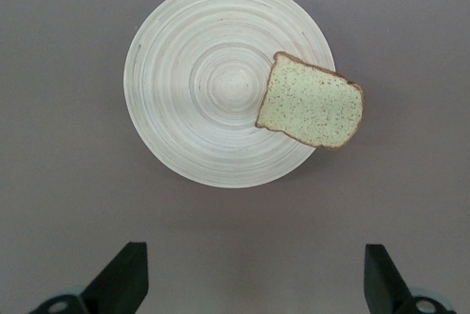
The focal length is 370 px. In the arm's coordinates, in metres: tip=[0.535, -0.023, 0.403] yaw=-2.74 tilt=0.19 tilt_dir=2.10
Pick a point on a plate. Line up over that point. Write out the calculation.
Plate: pixel (200, 54)
Where the gripper would land: (267, 83)
Offset right in the picture ≈ -0.096 m
Offset up in the picture ≈ 0.041 m
Picture right, in the arm's axes = (cos(yaw), sin(yaw)) = (cos(-2.74), sin(-2.74)) = (-0.920, -0.391)
Picture up, in the arm's axes = (-sin(yaw), cos(yaw)) = (0.391, -0.920)
Move = offset right × picture right + offset up × picture up = -0.096 × (-0.920, -0.391) + 0.041 × (0.391, -0.920) = (0.104, 0.000) m
Goal = tip + move = (0.535, -0.023) + (0.104, 0.000) = (0.639, -0.023) m
Distance to move = √(0.104² + 0.000²) = 0.104 m
Lined up before moving (within 0.02 m)? 0.104 ≥ 0.02, so no
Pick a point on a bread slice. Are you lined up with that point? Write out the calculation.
Bread slice: pixel (312, 105)
Where the gripper would land: (267, 83)
Offset right in the picture ≈ 0.064 m
Offset up in the picture ≈ -0.029 m
Picture right, in the arm's axes = (cos(yaw), sin(yaw)) = (cos(-2.74), sin(-2.74)) = (-0.920, -0.391)
Picture up, in the arm's axes = (-sin(yaw), cos(yaw)) = (0.391, -0.920)
Move = offset right × picture right + offset up × picture up = 0.064 × (-0.920, -0.391) + (-0.029) × (0.391, -0.920) = (-0.070, 0.002) m
Goal = tip + move = (0.535, -0.023) + (-0.070, 0.002) = (0.465, -0.021) m
Distance to move = √((-0.070)² + 0.002²) = 0.070 m
Lined up (within 0.02 m)? 0.070 ≥ 0.02, so no
